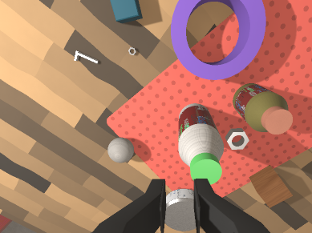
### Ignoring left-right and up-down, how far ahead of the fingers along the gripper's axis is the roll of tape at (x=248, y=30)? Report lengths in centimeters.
16.1 cm

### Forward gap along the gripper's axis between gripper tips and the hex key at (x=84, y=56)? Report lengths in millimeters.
203 mm

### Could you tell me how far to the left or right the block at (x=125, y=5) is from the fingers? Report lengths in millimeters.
66 mm to the left

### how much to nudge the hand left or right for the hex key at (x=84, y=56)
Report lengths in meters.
0.139 m to the left

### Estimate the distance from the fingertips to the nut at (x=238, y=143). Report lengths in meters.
0.240 m

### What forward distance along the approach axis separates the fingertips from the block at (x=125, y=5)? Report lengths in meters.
0.170 m

